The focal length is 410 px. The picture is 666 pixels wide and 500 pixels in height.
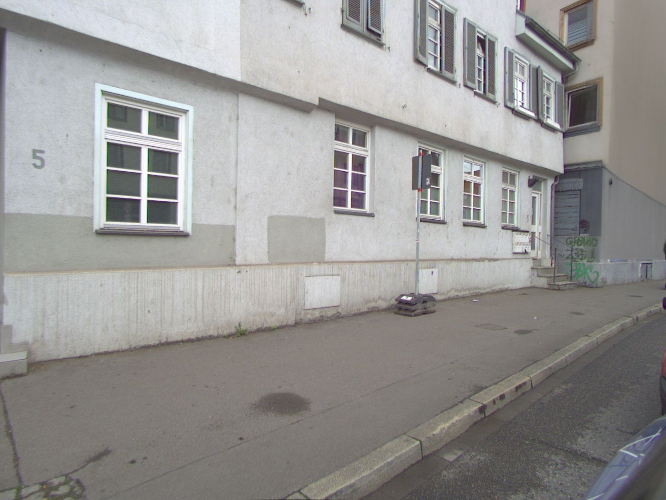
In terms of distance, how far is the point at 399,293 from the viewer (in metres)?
8.46

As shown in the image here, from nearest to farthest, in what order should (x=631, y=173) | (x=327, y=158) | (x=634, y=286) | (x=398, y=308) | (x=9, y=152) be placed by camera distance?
(x=9, y=152)
(x=327, y=158)
(x=398, y=308)
(x=634, y=286)
(x=631, y=173)

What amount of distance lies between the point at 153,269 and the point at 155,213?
0.75 m

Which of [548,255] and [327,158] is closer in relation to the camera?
[327,158]

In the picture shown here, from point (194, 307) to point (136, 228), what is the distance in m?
1.23

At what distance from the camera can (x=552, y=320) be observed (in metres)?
7.64

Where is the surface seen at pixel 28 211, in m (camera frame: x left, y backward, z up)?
(3.28, -4.19, 0.39)

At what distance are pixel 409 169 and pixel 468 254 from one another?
304cm

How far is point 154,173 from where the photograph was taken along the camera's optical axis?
204 inches

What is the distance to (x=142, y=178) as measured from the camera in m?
5.10

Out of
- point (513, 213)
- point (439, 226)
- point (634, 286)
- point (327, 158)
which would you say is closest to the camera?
point (327, 158)

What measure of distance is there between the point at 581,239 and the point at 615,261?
3.80 ft

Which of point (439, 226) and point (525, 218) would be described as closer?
point (439, 226)

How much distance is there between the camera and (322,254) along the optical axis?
279 inches

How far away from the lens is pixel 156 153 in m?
5.21

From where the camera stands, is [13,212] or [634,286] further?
[634,286]

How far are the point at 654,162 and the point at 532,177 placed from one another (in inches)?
245

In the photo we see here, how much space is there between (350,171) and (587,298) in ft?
23.0

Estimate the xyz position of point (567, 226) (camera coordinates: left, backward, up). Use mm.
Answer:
(-7980, -14837, 797)

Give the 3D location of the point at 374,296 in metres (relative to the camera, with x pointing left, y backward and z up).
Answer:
(-0.78, -7.97, -0.84)

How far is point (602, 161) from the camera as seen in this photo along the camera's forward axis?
45.2 feet

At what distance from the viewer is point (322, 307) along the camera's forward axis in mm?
6996

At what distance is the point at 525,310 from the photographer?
872 cm
